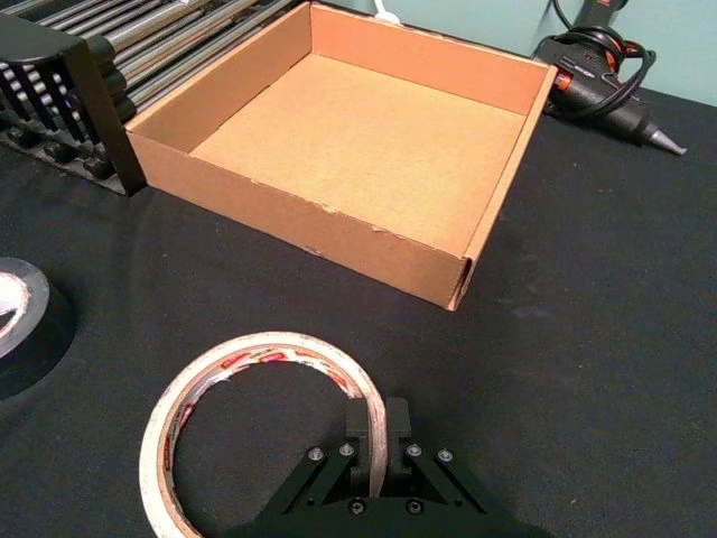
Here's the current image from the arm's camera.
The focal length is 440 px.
<question>How far away from the viewer does the spot at 221,68 sit?</question>
<answer>~11.1 inches</answer>
<question>Is the spot at 55,133 or the white tape at 269,343 the nearer one?</question>
<answer>the white tape at 269,343</answer>
<question>Is the spot at 92,158 nearer the camera than the spot at 531,24 is? (Y/N)</question>
<answer>Y</answer>
<question>Find the distance between the white tape at 269,343 and the spot at 55,133.</question>
<answer>~7.6 inches</answer>
<question>Report the point-to-point distance between the spot at 618,287 and the spot at 115,50.</question>
<answer>~11.3 inches</answer>
<question>The spot at 115,50 is how far from the camera?</question>
<answer>~8.7 inches</answer>
<question>how far apart the spot at 92,158 and the spot at 221,68</question>
<answer>~3.8 inches</answer>
